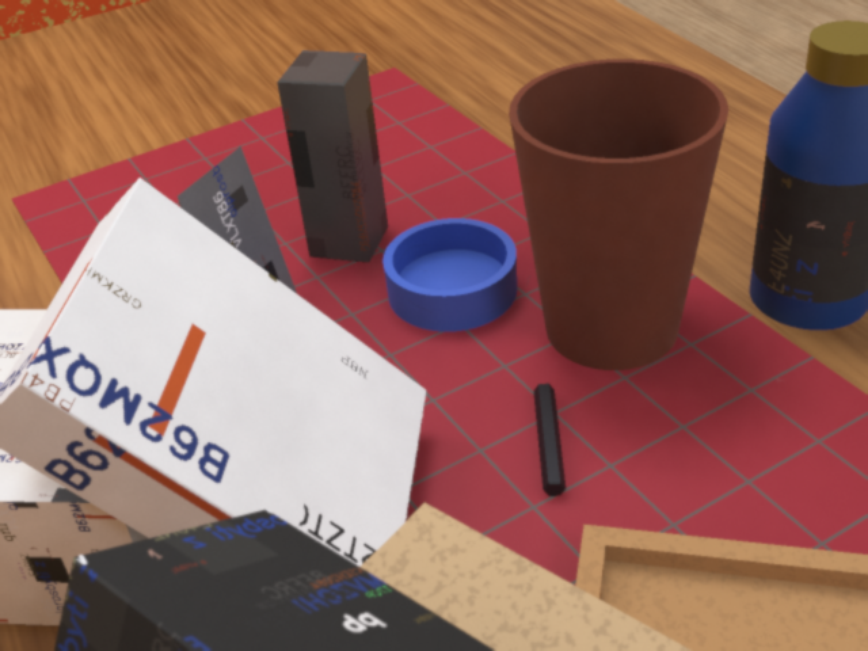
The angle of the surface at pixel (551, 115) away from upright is 7°.
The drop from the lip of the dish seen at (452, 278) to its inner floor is 15 mm.
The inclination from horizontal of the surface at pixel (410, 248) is 90°.
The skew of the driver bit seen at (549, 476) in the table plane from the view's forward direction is 4°.
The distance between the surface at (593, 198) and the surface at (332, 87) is 141 mm.
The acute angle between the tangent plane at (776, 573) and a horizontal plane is 88°.
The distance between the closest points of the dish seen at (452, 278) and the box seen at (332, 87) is 17 mm.
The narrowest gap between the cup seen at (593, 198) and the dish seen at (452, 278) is 16 mm.
